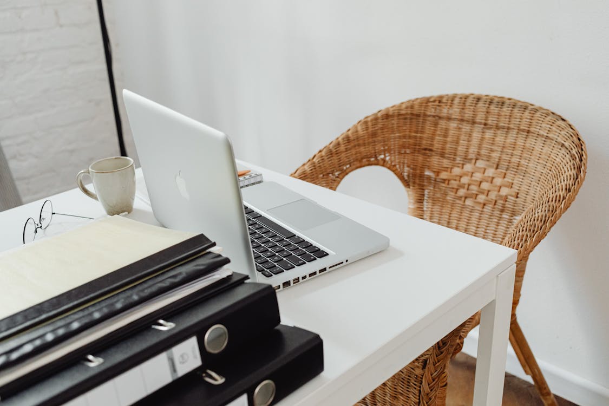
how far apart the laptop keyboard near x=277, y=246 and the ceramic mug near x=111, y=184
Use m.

0.342 m

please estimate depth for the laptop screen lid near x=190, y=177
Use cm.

125.6 cm

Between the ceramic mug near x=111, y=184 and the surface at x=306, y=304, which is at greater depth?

the ceramic mug near x=111, y=184

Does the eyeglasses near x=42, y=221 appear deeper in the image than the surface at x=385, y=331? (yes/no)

yes

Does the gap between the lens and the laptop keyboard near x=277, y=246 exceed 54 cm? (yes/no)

yes

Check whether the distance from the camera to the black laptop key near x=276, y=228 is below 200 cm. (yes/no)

yes

